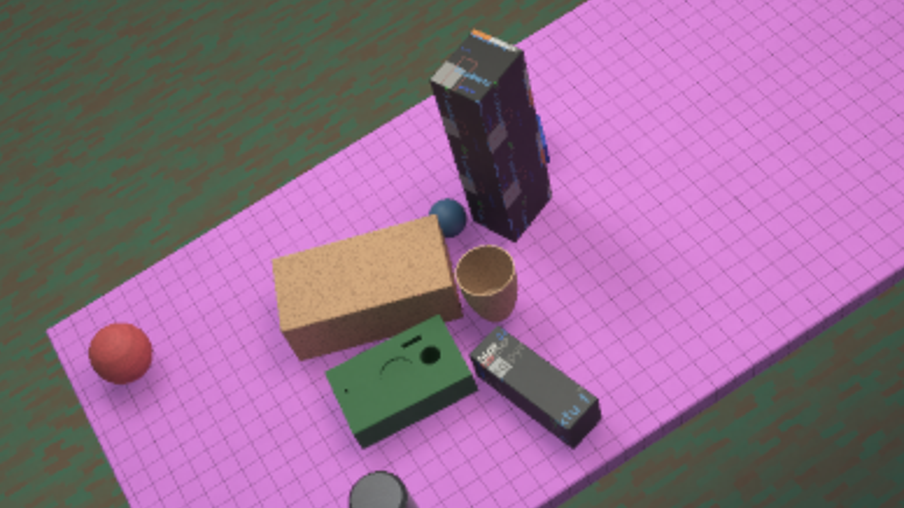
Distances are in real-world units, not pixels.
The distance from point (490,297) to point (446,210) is 14.2 cm.
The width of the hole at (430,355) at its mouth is 2.2 cm.
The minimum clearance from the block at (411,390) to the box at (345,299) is 1.0 cm.
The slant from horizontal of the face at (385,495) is 0°.
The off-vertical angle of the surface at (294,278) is 90°.
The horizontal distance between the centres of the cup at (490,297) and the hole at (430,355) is 9.5 cm.
